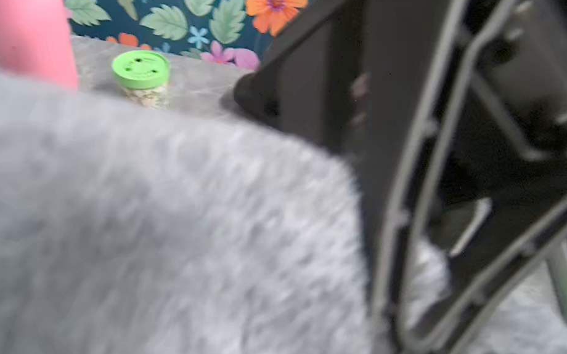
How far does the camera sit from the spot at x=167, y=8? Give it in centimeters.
65.5 centimeters.
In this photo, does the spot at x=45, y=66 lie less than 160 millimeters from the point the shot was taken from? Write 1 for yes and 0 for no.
0
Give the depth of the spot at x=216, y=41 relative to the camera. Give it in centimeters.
67.2 centimeters.
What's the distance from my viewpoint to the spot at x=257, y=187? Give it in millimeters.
59 millimeters.
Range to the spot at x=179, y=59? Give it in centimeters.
66.1 centimeters.
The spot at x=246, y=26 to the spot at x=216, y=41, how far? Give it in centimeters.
5.3 centimeters.
